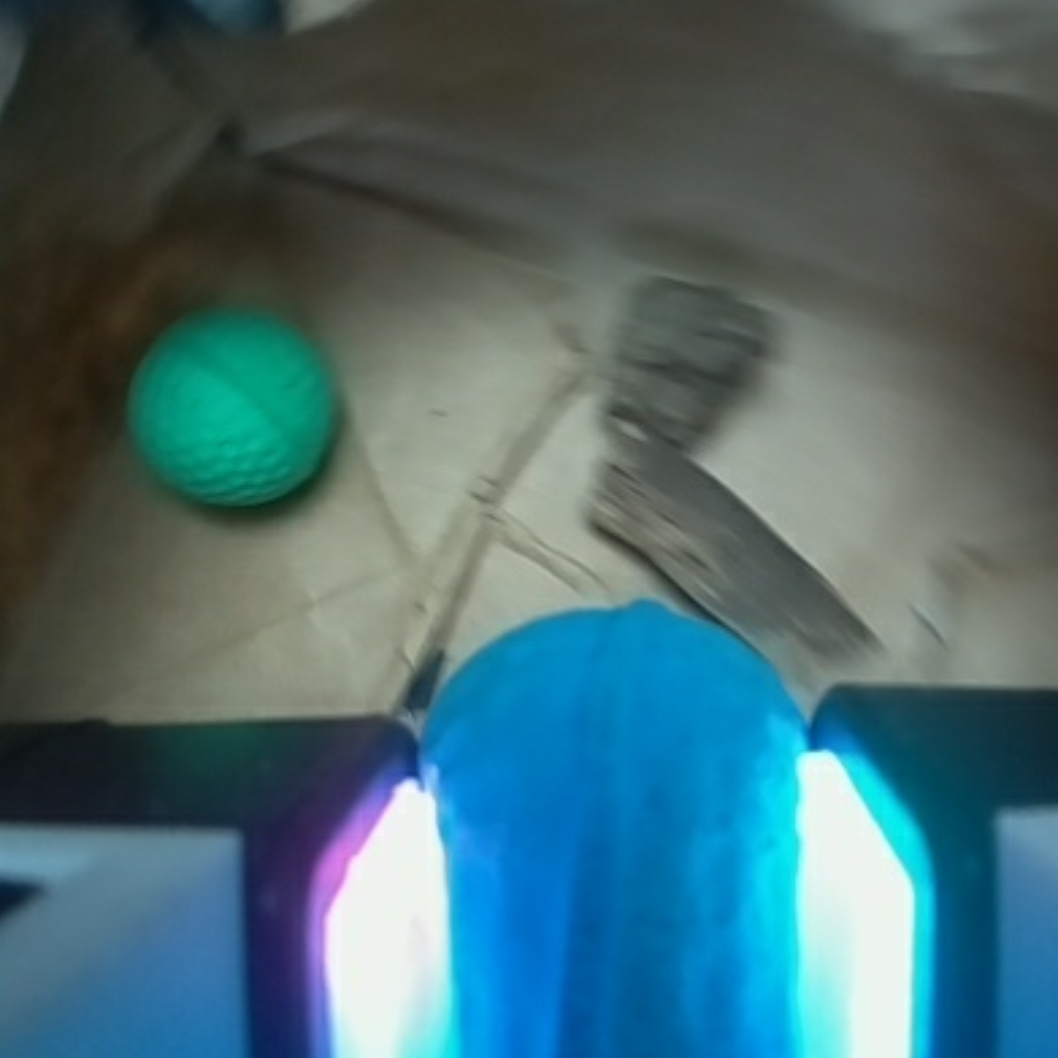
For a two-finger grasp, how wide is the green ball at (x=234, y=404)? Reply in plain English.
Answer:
The estimated width of the green ball at (x=234, y=404) is 4.1 centimeters.
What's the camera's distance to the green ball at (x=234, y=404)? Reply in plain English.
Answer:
The green ball at (x=234, y=404) lies at roughly 16.8 centimeters from the camera.
